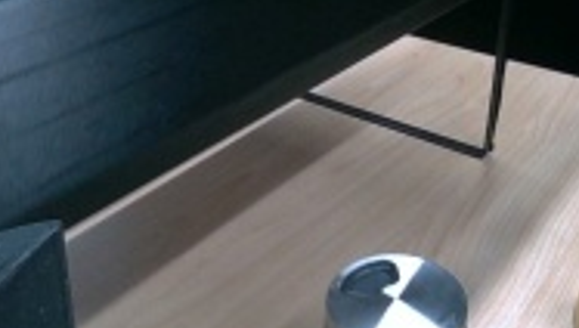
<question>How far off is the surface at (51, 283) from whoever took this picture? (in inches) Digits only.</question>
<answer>3.2</answer>
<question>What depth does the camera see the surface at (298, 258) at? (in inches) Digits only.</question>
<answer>20.5</answer>
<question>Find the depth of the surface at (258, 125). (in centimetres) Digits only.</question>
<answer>71.2</answer>
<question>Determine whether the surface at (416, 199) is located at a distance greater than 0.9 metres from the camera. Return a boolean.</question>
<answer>false</answer>
